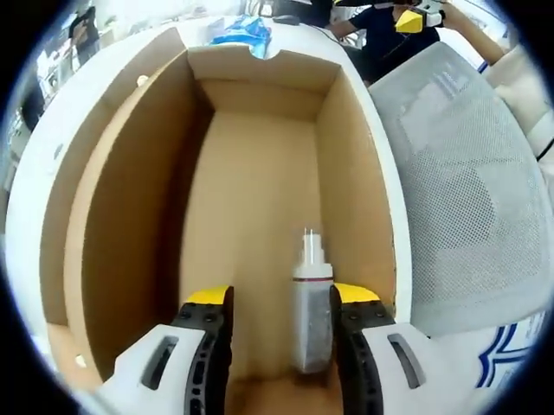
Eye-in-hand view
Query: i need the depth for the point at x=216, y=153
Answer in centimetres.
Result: 17.0 cm, roughly.
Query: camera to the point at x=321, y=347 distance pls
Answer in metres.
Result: About 0.100 m from the camera.
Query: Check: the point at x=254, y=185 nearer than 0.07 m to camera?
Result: no
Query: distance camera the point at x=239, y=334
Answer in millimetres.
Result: The point at x=239, y=334 sits about 120 mm away.
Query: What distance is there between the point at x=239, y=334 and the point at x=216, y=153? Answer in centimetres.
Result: Around 16.8 cm.
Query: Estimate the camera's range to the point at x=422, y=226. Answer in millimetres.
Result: Around 194 mm.
